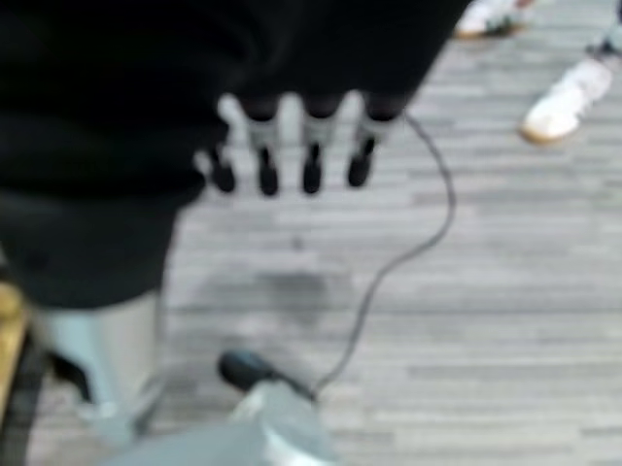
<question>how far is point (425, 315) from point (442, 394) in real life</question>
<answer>148 mm</answer>
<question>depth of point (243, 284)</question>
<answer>671 mm</answer>
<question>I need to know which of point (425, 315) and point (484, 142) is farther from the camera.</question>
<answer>point (484, 142)</answer>
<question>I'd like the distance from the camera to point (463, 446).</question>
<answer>547 mm</answer>
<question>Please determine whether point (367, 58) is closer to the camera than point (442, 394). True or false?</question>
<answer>true</answer>
